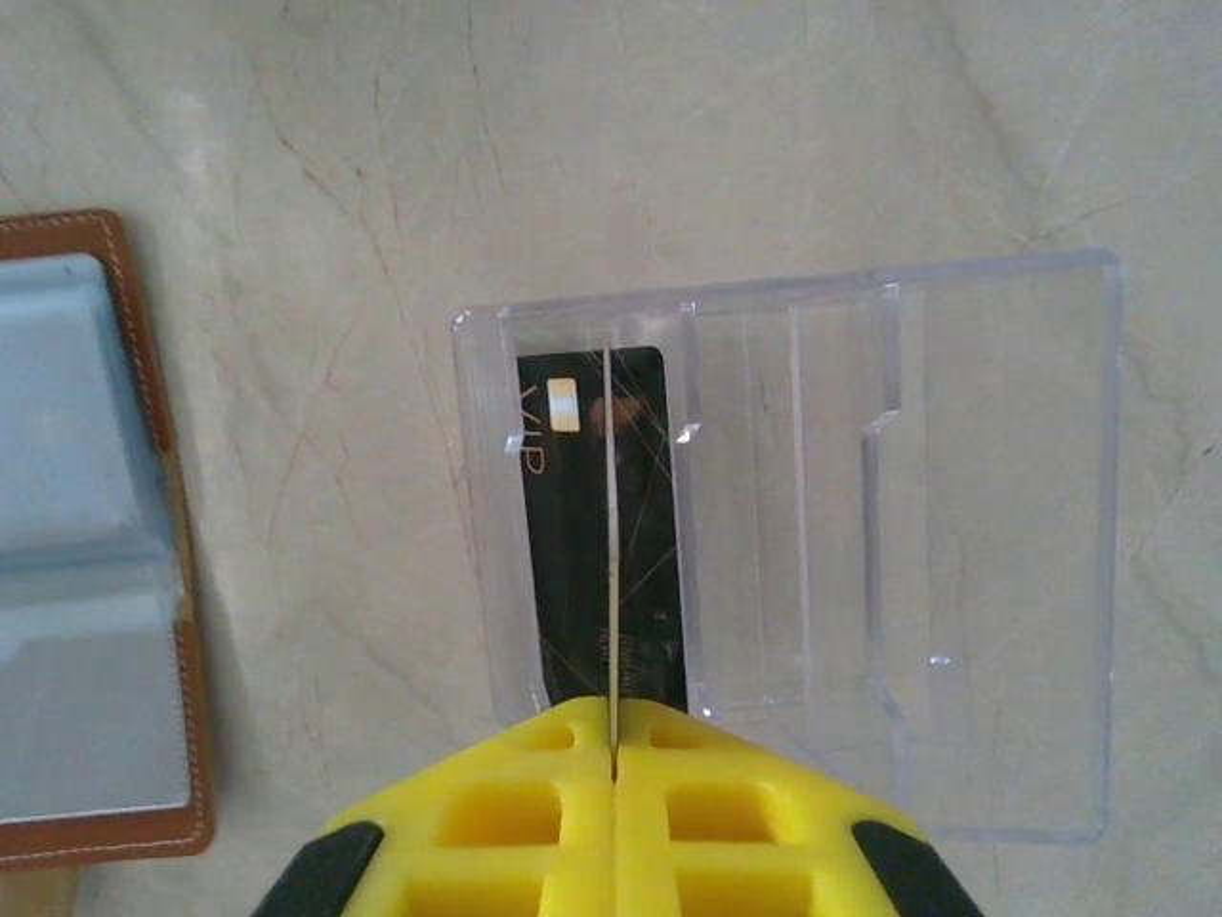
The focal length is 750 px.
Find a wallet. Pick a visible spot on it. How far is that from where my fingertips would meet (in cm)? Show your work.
Where the fingertips would meet: at (614, 744), depth ≈ 9.3 cm
Wallet: at (77, 554), depth ≈ 17.8 cm
Forward = object depth − fingertip depth = 17.8 − 9.3 = 8.5 cm
Right of the fingertips ≈ -12.7 cm
Down from the fingertips ≈ -1.3 cm
Total distance = √(forward² + right² + down²) = √(8.5² + (-12.7)² + (-1.3)²) = 15.3 cm
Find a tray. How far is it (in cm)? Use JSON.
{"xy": [955, 537], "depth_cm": 18.8}
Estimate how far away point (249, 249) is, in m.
0.18
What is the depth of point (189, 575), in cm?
19.0
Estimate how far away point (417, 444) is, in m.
0.18
